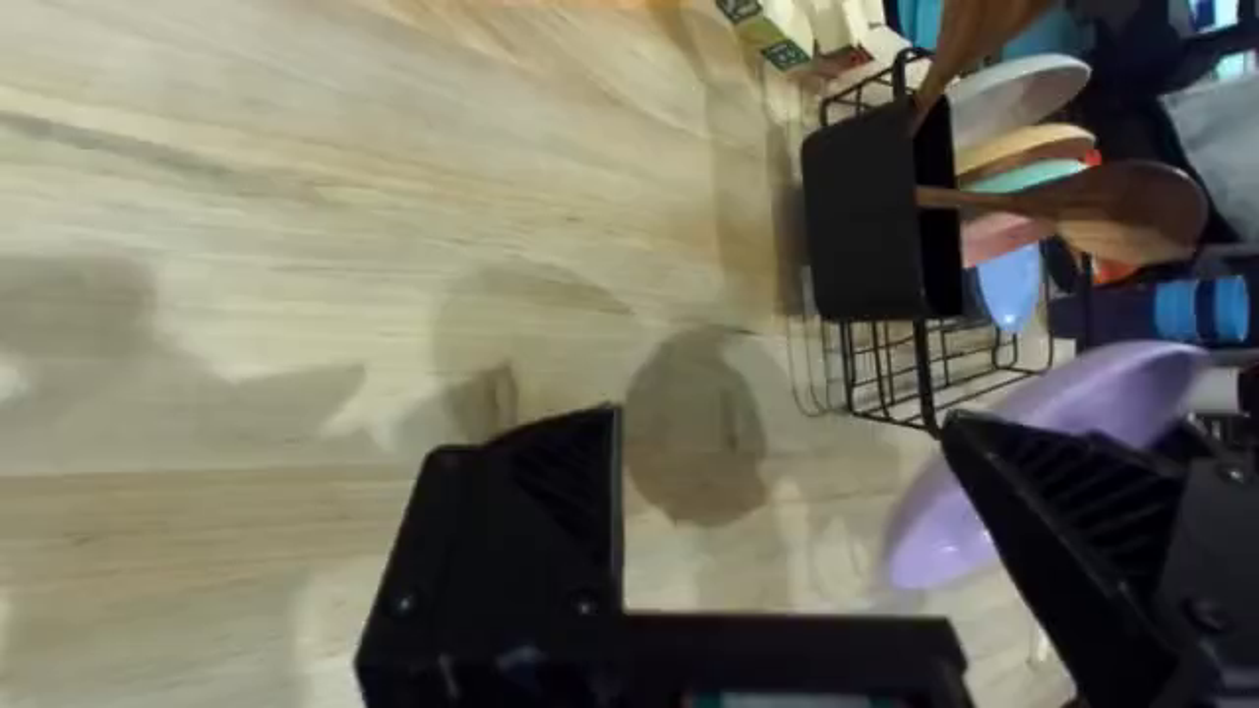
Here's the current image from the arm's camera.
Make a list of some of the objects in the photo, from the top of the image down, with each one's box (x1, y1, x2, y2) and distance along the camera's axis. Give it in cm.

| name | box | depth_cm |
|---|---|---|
| black wire dish rack | [789, 49, 1054, 437] | 69.2 |
| white plate | [946, 55, 1090, 149] | 56.1 |
| black utensil holder | [801, 96, 964, 321] | 49.6 |
| blue plate | [968, 159, 1086, 332] | 81.8 |

